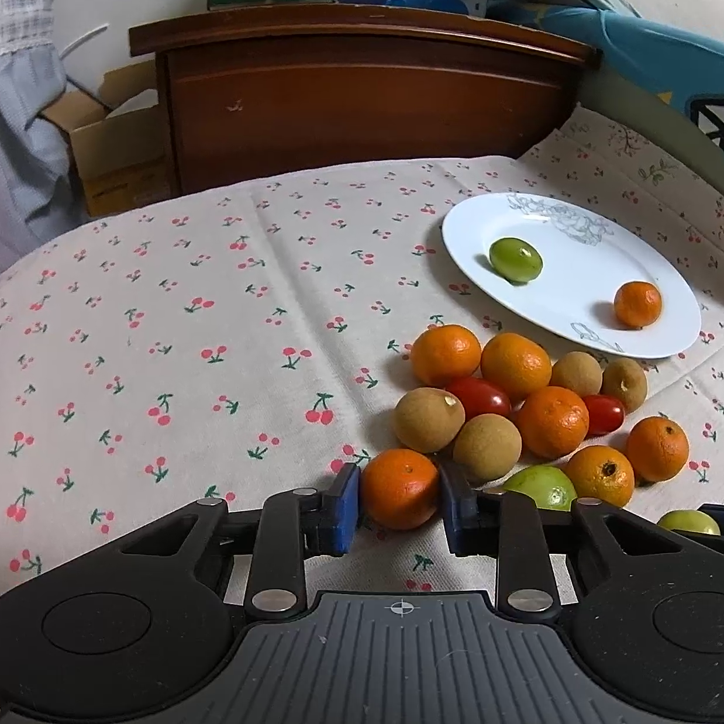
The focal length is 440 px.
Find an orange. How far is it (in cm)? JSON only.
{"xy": [400, 489], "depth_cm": 13.8}
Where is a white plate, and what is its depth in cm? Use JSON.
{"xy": [625, 245], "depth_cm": 33.4}
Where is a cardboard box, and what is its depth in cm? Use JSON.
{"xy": [104, 145], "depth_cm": 38.7}
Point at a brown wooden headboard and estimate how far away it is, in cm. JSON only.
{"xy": [368, 104], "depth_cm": 37.4}
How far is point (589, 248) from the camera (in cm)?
32.8
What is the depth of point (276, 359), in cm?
21.1
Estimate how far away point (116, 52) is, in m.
0.483
